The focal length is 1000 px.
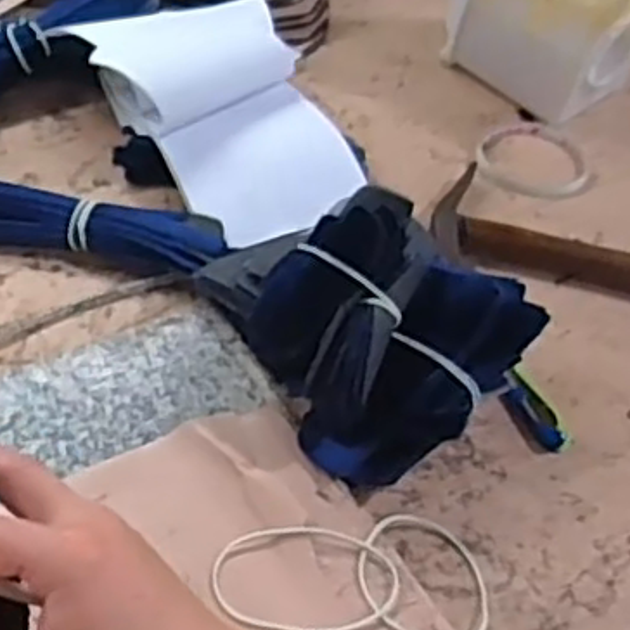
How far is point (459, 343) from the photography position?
1.830ft

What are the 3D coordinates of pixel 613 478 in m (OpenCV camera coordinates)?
(0.162, 0.088, 0.573)

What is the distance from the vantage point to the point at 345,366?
0.499 meters

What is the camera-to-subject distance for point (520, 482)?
1.847 ft

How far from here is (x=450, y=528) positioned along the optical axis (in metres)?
0.537

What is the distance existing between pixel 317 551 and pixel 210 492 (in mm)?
60

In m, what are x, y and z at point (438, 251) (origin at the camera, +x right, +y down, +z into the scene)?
(0.078, -0.041, 0.645)

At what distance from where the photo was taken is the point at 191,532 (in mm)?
496

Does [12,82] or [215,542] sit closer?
[215,542]

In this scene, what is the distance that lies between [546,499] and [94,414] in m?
0.246

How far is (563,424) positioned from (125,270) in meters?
0.280

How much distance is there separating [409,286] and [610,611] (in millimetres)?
185

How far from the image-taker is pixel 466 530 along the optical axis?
538mm

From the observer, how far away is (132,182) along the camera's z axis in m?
0.682

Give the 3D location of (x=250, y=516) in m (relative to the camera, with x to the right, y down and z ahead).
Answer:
(-0.033, 0.098, 0.499)

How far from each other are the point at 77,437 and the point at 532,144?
0.424m

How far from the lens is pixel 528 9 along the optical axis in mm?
751

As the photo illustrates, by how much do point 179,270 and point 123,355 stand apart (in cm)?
8.3

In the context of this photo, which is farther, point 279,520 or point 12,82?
point 12,82

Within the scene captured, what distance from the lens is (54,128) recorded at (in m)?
0.722
